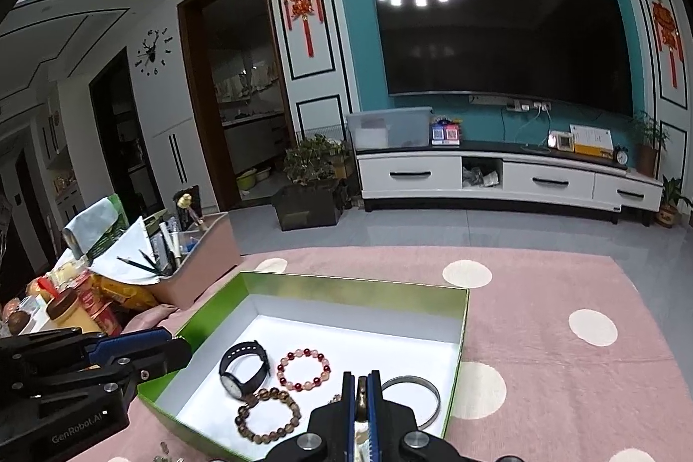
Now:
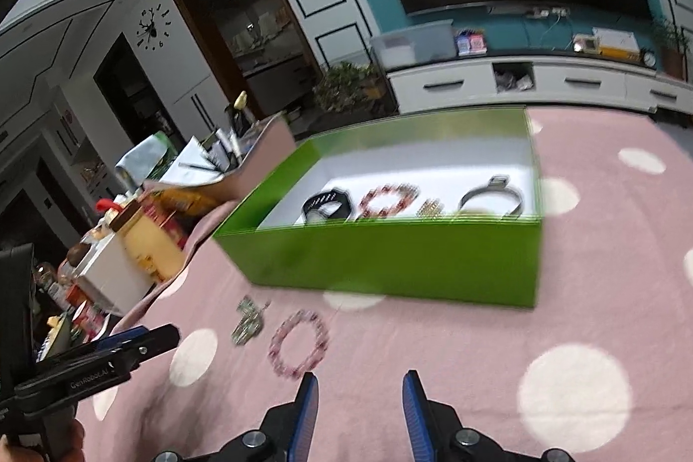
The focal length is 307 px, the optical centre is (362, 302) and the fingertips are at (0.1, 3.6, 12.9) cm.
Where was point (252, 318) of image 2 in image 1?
out of view
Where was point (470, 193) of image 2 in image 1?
[391, 381]
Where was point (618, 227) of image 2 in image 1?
[539, 435]
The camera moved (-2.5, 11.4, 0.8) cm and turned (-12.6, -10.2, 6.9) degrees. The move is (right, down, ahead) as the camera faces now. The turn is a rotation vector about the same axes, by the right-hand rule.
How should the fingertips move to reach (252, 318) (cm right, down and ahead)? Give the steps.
In image 1: out of view, so can't triangulate
Estimated depth ≈ 26.8 cm
Right of the camera ≈ -10.1 cm
Down from the camera ≈ 1.5 cm
From the fingertips = (right, down, depth) − fingertips = (-10.1, 1.5, 26.8) − (0.1, 3.6, 12.9) = (-10.2, -2.1, 13.9) cm
Between the fingers? no
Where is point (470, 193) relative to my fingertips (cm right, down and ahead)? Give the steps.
In image 1: (391, 381)
Lens distortion: too large to triangulate
Estimated depth ≈ 27.7 cm
Right of the camera ≈ 10.6 cm
Down from the camera ≈ -10.7 cm
From the fingertips = (right, down, depth) − fingertips = (10.6, -10.7, 27.7) − (0.1, 3.6, 12.9) = (10.5, -14.3, 14.8) cm
Between the fingers? no
